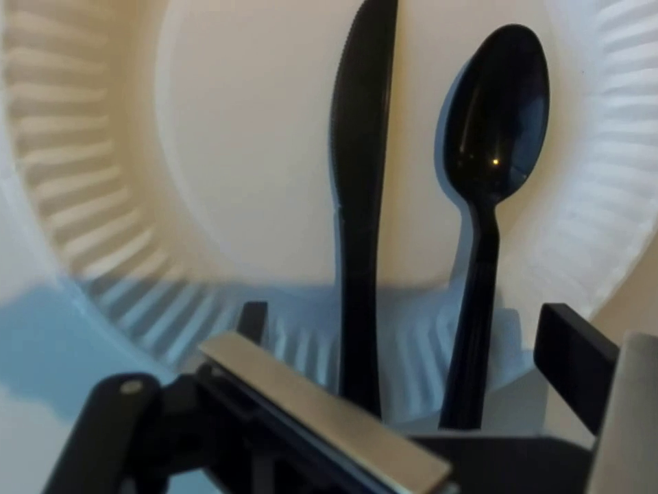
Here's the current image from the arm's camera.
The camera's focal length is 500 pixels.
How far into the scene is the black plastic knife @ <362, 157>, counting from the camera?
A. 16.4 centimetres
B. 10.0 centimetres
A. 16.4 centimetres

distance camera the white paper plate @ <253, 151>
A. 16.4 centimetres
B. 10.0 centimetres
A. 16.4 centimetres

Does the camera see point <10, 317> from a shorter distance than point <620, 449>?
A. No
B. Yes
A. No

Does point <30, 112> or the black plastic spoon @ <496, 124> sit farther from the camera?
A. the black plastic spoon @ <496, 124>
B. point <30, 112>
A. the black plastic spoon @ <496, 124>

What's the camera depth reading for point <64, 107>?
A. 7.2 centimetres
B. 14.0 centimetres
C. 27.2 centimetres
B. 14.0 centimetres

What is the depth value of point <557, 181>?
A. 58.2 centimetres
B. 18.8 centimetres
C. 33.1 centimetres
B. 18.8 centimetres

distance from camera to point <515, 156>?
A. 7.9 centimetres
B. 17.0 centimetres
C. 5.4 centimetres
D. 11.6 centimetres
B. 17.0 centimetres

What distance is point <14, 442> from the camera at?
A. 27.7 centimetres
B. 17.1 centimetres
B. 17.1 centimetres

